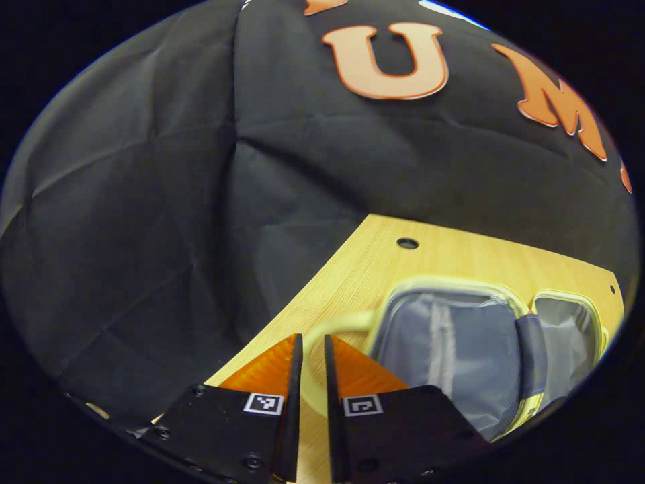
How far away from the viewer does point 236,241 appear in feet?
2.213

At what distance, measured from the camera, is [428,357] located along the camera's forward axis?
0.202 m

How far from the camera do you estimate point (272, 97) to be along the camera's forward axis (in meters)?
0.494

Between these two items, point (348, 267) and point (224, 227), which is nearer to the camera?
point (348, 267)

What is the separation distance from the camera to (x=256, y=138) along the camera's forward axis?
0.578 meters

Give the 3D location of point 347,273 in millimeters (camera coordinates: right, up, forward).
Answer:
(51, -73, 425)

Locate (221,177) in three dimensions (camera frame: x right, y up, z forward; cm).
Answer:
(-30.8, 22.6, 58.2)

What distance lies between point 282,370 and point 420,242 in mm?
519

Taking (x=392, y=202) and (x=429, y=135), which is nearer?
(x=429, y=135)

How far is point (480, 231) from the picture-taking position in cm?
51.8

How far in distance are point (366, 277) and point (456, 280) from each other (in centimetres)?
18.2

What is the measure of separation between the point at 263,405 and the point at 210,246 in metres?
0.638

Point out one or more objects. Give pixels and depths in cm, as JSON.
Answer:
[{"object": "pale yellow suitcase", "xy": [447, 284], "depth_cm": 27.2}, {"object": "wooden table", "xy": [457, 249], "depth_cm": 47.9}]

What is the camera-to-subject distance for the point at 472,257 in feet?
1.453

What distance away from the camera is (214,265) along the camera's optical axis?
2.049 ft

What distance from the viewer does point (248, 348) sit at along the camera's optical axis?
0.259 meters

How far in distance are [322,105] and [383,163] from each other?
0.254 meters

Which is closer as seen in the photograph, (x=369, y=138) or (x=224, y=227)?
(x=369, y=138)
